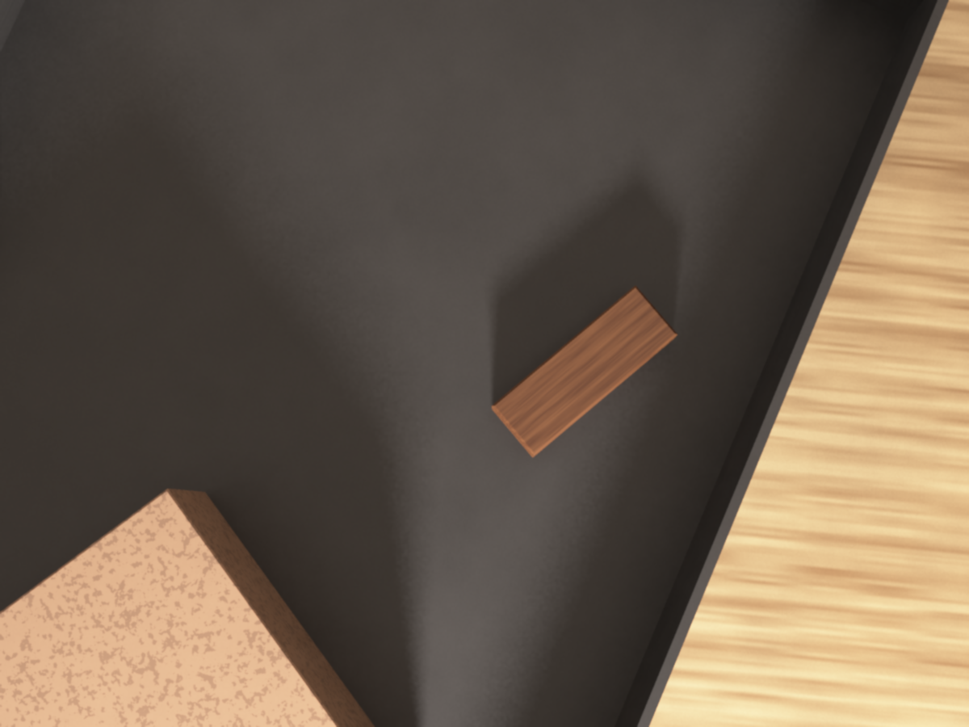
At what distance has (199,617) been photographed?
622 mm

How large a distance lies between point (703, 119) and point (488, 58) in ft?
0.347

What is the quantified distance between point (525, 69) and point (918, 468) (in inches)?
10.31

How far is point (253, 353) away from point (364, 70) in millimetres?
144

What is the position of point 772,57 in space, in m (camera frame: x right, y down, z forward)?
(0.137, -0.145, 0.726)

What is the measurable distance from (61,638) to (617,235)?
306 millimetres

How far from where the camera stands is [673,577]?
0.702m

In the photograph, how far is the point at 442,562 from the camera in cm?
70.4

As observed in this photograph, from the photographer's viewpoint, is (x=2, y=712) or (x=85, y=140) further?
(x=85, y=140)

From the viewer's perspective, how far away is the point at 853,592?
70.4 centimetres

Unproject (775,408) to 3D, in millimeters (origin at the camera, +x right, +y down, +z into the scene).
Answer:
(121, 19, 638)

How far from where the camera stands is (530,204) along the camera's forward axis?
2.364 ft

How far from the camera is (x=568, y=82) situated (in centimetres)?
72.6

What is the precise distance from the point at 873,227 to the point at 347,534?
0.935ft

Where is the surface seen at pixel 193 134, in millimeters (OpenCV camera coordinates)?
(-138, -108, 726)

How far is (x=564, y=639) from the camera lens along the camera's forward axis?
0.700 metres

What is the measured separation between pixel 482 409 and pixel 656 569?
109 millimetres

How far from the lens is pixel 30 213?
722 mm

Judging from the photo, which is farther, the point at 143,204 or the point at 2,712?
the point at 143,204

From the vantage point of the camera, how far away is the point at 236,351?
715mm
